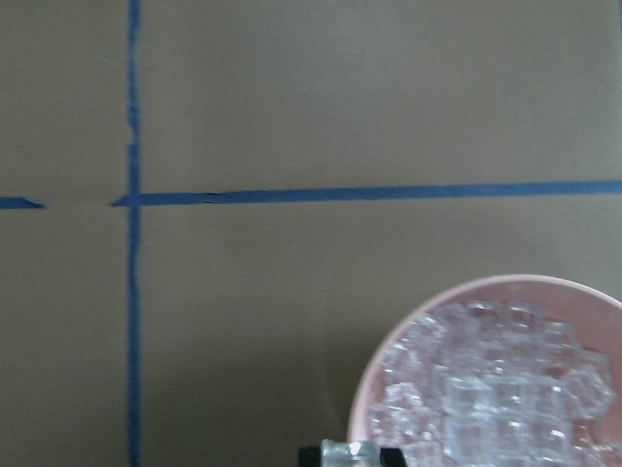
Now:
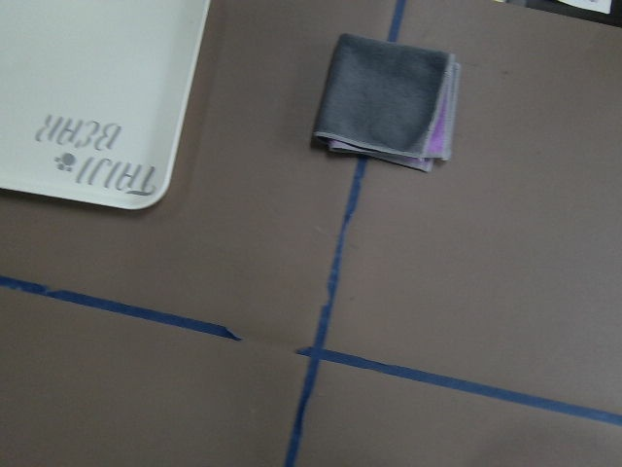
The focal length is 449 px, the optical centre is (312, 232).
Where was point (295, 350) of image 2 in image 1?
[110, 203]
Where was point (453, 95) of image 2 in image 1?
out of view
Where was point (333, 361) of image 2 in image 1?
[156, 204]
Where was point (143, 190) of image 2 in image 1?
out of view
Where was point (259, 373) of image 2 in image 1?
[74, 239]
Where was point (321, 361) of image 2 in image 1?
[142, 208]
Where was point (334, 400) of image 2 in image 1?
[167, 247]
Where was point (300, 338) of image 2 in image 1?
[112, 188]
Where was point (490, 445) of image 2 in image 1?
[357, 251]
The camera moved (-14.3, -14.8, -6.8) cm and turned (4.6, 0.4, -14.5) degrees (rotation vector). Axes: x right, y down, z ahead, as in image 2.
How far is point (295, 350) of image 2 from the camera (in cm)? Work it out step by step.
Same point in image 1: (110, 203)
Lens distortion: small
Corrected for the turn = (110, 203) rotated by (-4.6, -0.4, 14.5) degrees = (117, 189)
Disparity in x = 117 - 295 = -178 px
Pixels from centre = 117 - 312 = -195 px
Depth = (focal length * move right - pixels from centre * move ahead) / disparity = (449 * (-14.3) - (-195) * (-6.8)) / (-178) = (-6420.7 - 1326) / (-178) = -7746.7 / (-178) = 43.5 cm
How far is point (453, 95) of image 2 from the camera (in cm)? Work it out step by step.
Same point in image 1: out of view, so can't triangulate
Depth by eye ≈ 45.8 cm
